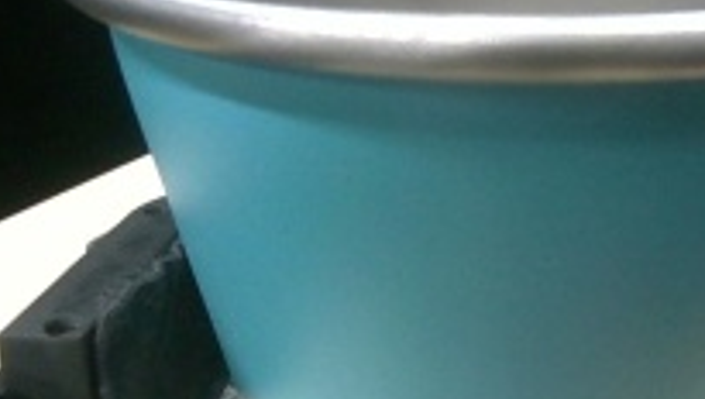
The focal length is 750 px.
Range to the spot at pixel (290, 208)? The camera is 5.1 cm from the spot at pixel (290, 208).
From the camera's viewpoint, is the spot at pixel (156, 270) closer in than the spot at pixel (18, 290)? yes
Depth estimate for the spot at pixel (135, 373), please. It's roughly 7.4 cm from the lens.
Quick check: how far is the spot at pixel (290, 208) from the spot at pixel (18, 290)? About 44.1 cm.
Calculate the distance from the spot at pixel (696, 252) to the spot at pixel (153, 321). About 5.3 cm.
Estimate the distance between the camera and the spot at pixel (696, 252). About 4.5 cm.
